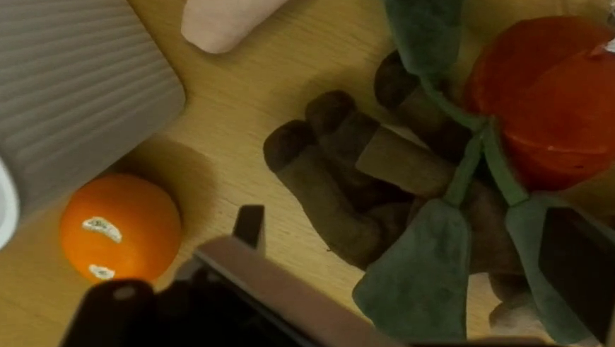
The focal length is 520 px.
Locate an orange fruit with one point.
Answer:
(121, 226)

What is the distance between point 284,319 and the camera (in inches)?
3.51

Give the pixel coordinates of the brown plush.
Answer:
(341,190)

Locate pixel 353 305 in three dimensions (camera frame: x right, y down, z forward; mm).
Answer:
(31, 90, 358)

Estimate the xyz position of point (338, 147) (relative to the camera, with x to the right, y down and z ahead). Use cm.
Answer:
(1.6, -1.4, 27.4)

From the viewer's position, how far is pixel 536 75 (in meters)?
0.213

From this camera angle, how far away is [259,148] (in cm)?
33.0

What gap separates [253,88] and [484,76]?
141 mm

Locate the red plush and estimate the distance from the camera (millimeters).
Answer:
[559, 102], 211 millimeters

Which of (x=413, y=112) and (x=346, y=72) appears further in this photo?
(x=346, y=72)

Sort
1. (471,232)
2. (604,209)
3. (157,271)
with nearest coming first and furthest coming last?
(471,232), (604,209), (157,271)

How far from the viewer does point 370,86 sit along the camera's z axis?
29.7 centimetres

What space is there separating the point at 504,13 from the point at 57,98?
0.721 feet

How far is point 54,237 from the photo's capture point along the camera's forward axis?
15.96 inches

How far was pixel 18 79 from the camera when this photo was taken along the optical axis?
0.207m

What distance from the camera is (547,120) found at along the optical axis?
0.705 ft

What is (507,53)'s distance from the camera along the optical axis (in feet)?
0.736

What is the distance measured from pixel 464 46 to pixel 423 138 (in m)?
0.054

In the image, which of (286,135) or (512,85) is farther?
(286,135)

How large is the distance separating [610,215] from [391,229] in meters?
0.111
